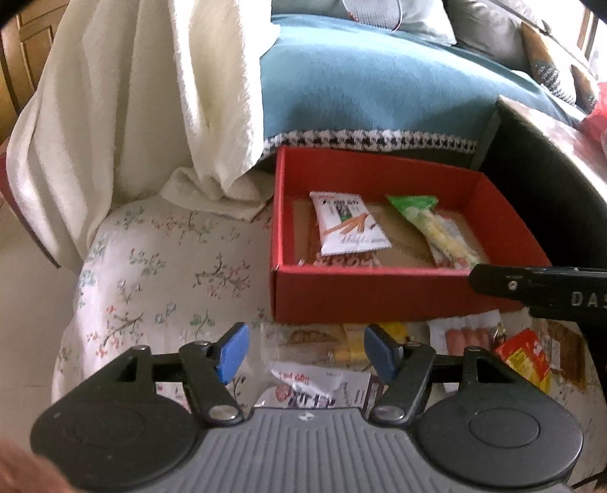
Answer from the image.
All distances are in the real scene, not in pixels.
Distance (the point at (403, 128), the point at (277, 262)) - 23.5 cm
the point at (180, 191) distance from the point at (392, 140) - 25.3 cm
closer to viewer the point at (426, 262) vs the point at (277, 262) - The point at (277, 262)
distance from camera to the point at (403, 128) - 29.2 cm
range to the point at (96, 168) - 24.7 cm
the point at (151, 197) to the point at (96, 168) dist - 8.5 cm
